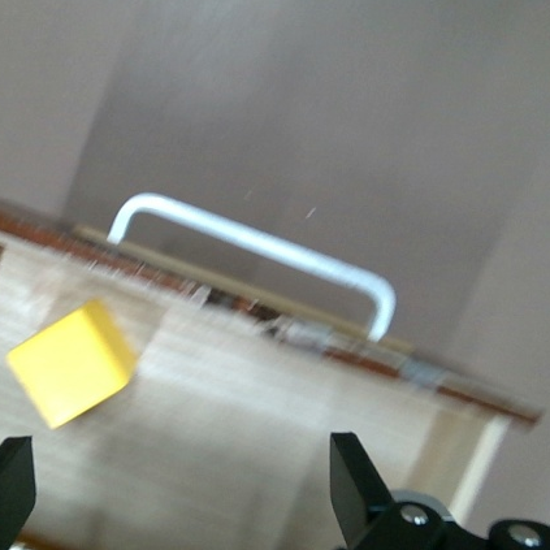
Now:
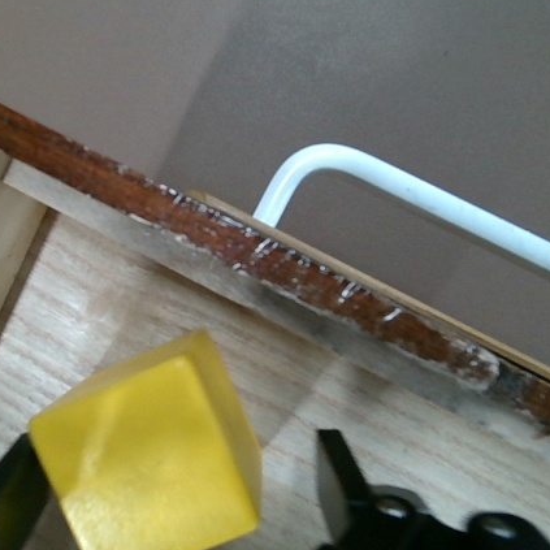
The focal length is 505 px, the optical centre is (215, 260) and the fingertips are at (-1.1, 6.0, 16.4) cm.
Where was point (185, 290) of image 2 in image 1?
[82, 278]
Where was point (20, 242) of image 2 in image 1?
out of view
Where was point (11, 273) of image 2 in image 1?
out of view
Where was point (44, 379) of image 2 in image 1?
[11, 336]
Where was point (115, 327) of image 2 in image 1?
[48, 301]
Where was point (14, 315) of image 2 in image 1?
out of view
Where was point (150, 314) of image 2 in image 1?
[67, 292]
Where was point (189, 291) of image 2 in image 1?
[84, 279]
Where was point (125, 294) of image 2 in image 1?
[51, 283]
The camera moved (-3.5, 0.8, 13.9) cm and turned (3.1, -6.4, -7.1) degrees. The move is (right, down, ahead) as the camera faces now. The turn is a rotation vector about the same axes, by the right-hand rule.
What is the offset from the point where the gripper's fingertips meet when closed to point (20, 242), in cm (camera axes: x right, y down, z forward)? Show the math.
Match in image 1: out of view, so can't triangulate
Estimated depth ≈ 16.6 cm
Right of the camera = (x - centre x) × depth / focal length = (20 - 215) × 16.6 / 505 = -6.4 cm
Down from the camera = (y - centre y) × depth / focal length = (242 - 260) × 16.6 / 505 = -0.6 cm
From the fingertips = (right, down, depth) - fingertips = (-6.4, -0.6, 16.6) - (-1.1, 6.0, 16.4) = (-5.3, -6.6, 0.2) cm
If I closed now, would that point be between the fingertips? no
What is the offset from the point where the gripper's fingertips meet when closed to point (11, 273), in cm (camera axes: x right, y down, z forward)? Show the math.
Match in image 1: out of view, so can't triangulate
Estimated depth ≈ 17.1 cm
Right of the camera = (x - centre x) × depth / focal length = (11 - 215) × 17.1 / 505 = -6.9 cm
Down from the camera = (y - centre y) × depth / focal length = (273 - 260) × 17.1 / 505 = 0.4 cm
From the fingertips = (right, down, depth) - fingertips = (-6.9, 0.4, 17.1) - (-1.1, 6.0, 16.4) = (-5.8, -5.6, 0.7) cm
If I closed now, would that point be between the fingertips? no
